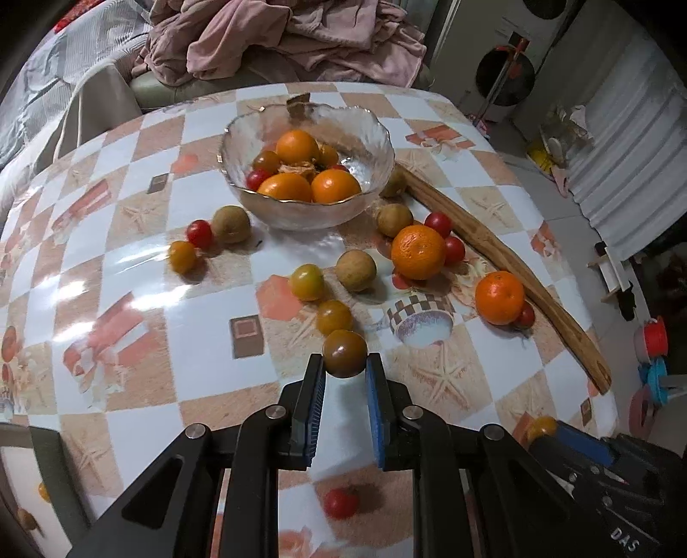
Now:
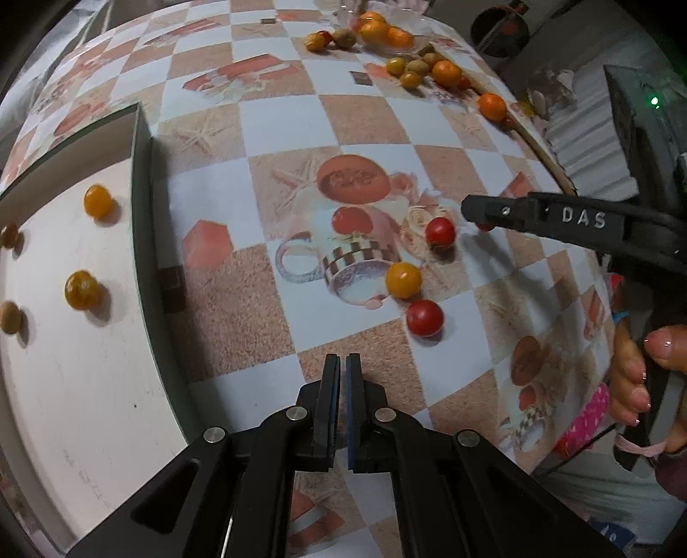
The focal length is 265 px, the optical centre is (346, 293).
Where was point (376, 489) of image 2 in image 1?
out of view
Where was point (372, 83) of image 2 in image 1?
[264, 343]
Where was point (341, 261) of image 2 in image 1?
out of view
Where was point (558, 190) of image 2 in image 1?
[587, 382]
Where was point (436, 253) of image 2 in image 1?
out of view
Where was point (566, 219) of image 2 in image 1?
moved
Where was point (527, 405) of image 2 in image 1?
out of view
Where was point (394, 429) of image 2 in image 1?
on the gripper
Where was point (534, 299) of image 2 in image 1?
out of view
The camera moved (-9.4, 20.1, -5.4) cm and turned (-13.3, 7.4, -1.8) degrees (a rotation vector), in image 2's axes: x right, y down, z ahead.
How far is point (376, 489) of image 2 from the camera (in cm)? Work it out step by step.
Match in image 1: out of view, so can't triangulate
Depth by eye: about 13.3 cm
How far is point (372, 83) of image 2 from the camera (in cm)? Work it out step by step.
Match in image 1: (264, 343)
Lens distortion: too large to triangulate
Depth by eye: about 19.9 cm
